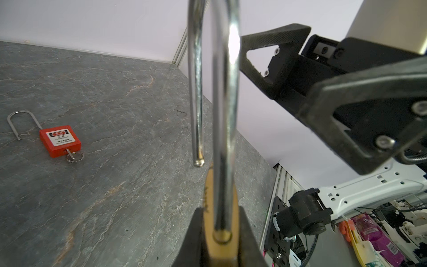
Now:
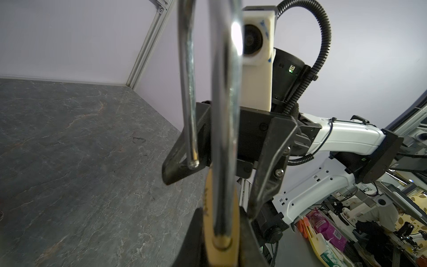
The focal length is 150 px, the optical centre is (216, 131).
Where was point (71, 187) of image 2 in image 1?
[128, 144]
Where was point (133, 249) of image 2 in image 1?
[174, 205]
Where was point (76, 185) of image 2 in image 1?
[131, 143]
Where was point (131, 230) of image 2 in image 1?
[173, 189]
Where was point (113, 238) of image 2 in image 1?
[158, 192]
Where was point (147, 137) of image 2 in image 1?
[188, 112]
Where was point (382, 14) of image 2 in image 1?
out of view
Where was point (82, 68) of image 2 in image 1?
[137, 44]
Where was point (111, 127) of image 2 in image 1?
[159, 99]
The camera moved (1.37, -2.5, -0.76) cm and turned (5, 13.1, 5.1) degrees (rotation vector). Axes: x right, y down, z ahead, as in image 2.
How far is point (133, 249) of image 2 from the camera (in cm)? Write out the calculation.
Match in image 1: (174, 205)
Lens distortion: small, but non-square pixels can throw off triangulation
Estimated depth: about 27.6 cm
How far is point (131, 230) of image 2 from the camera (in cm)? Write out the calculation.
Match in image 1: (173, 189)
Lens distortion: small, but non-square pixels can throw off triangulation
Estimated depth: about 29.7 cm
